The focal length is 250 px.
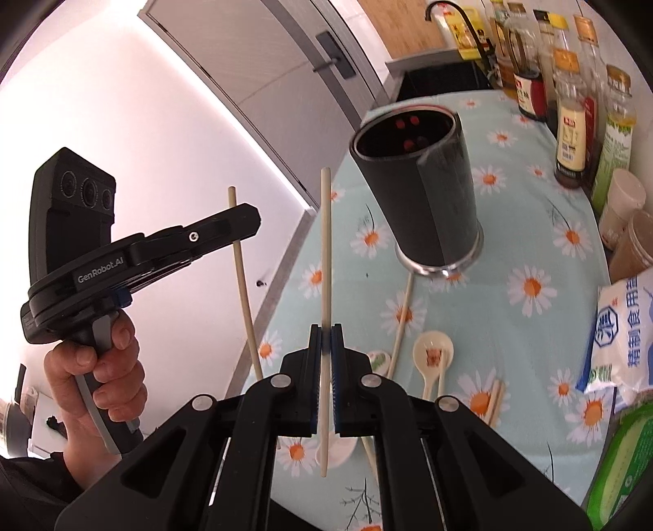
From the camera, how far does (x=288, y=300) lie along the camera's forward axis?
0.386 meters

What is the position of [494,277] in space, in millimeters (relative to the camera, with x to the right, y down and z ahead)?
(192, 7, 236)

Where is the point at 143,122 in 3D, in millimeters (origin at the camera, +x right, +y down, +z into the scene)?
(-993, -812, 921)

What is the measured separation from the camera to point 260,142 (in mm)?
1513

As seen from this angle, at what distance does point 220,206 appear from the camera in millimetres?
1420

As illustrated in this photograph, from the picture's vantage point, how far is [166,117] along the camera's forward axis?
1.026m

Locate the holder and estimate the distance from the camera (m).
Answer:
(416, 192), 0.189 m

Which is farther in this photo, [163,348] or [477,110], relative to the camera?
[163,348]

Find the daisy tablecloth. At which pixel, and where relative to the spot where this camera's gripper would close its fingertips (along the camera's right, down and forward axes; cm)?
(531, 253), offset (24.2, -5.7, 9.1)

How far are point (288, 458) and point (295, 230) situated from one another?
70.79 inches

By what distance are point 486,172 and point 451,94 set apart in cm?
37.5

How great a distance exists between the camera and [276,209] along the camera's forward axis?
178.3cm

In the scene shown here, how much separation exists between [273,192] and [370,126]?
5.338 ft

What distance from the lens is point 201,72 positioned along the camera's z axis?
1030 mm

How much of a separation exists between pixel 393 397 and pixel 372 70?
128.1 cm

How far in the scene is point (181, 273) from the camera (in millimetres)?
1244

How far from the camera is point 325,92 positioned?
107.8 cm

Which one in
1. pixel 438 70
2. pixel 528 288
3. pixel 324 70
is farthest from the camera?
pixel 324 70

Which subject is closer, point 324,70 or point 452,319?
point 452,319
